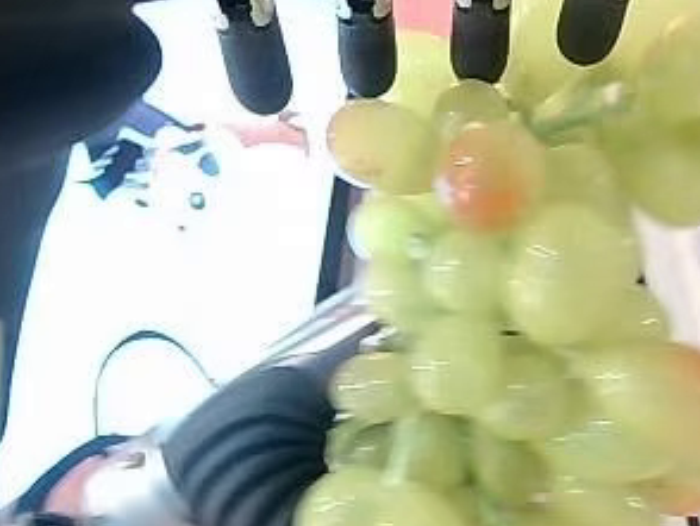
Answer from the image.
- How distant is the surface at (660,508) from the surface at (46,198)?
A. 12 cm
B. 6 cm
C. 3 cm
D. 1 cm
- A
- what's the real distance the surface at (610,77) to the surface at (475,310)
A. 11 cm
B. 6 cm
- B
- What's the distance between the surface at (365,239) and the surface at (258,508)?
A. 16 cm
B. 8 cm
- B
